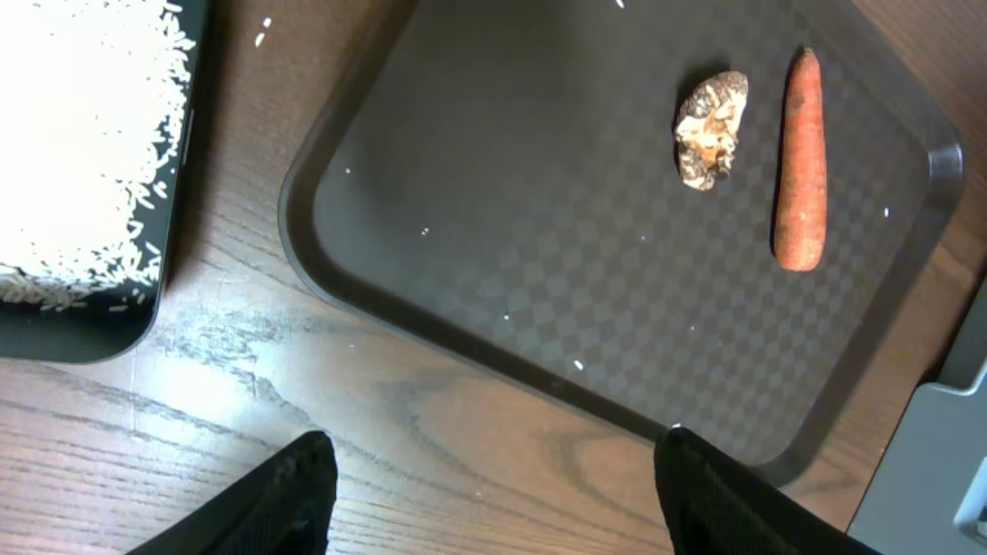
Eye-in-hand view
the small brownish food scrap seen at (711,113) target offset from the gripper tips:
Right by 12 cm; up by 3 cm; forward by 22 cm
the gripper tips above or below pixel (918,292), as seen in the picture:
Below
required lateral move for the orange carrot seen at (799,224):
Right
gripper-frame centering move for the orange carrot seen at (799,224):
Right by 19 cm; down by 4 cm
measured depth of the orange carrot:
32 cm
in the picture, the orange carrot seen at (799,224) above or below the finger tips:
Above
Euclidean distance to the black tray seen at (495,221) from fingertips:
19 cm
